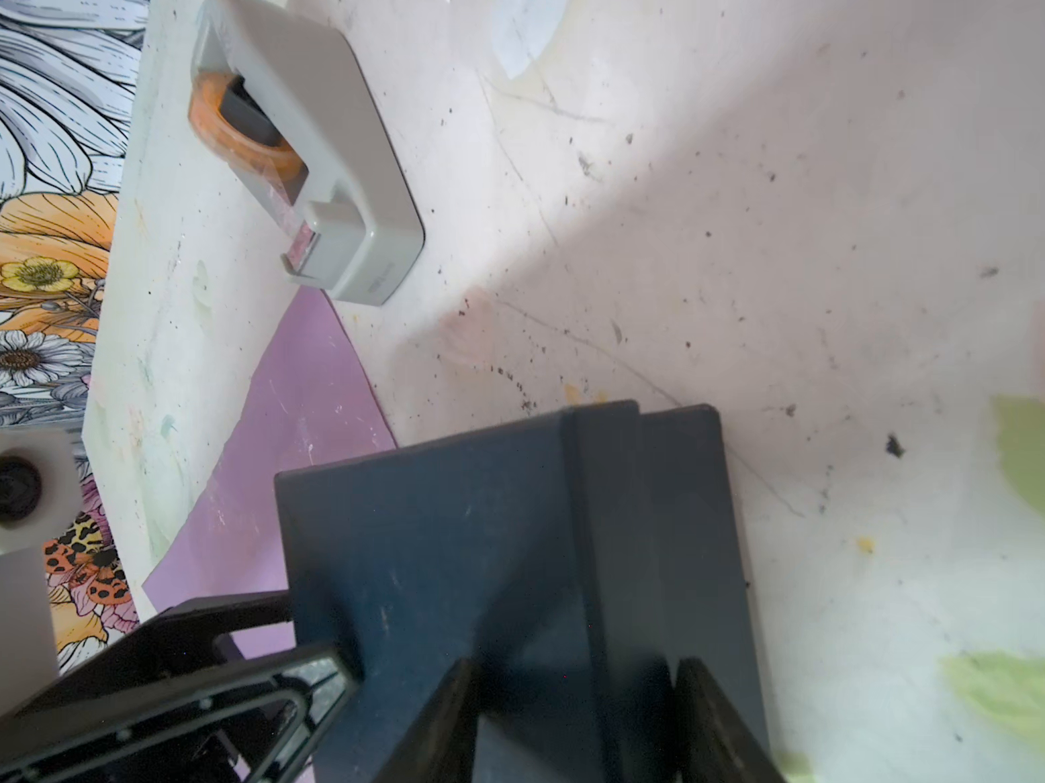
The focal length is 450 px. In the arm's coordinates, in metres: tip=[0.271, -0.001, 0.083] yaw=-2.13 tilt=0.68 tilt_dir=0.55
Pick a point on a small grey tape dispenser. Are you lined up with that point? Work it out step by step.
Small grey tape dispenser: at (307, 153)
Spot straight below the gripper: (572, 685)
Error right in the picture: about -0.155 m
Error up in the picture: about 0.136 m
Picture right, in the arm's axes = (cos(yaw), sin(yaw)) = (cos(-2.13), sin(-2.13)) = (-0.531, -0.848)
Picture up, in the arm's axes = (-sin(yaw), cos(yaw)) = (0.848, -0.531)
Move = error right * picture right + error up * picture up = -0.155 * (-0.531, -0.848) + 0.136 * (0.848, -0.531) = (0.198, 0.059) m
Goal = tip + move = (0.271, -0.001) + (0.198, 0.059) = (0.469, 0.058) m
Length of the move = sqrt(0.198^2 + 0.059^2) = 0.207 m
Lined up (within 0.02 m)? 0.207 >= 0.02, so no
